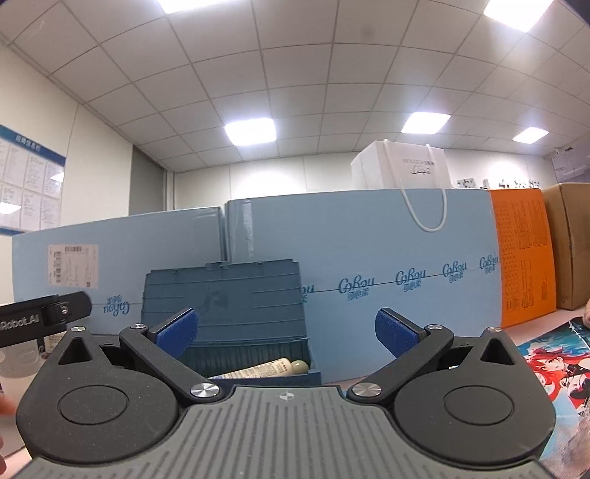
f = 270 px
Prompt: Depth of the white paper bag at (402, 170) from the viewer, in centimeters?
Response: Approximately 41.5 centimeters.

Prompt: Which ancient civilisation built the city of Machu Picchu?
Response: Machu Picchu was built by the Inca civilisation.

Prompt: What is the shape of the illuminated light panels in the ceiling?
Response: The light panels are rectangular.

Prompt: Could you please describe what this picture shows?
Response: The picture shows a dark two-fingered gripper in front of an open crate holding a cream item, with large pale blue boxes, a white bag and a colourful illustrated sheet in a room with a tiled ceiling.

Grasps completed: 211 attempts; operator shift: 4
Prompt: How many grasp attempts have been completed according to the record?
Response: A total of 211 grasp attempts have been completed.

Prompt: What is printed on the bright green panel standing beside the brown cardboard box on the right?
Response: The panel is orange, not green.

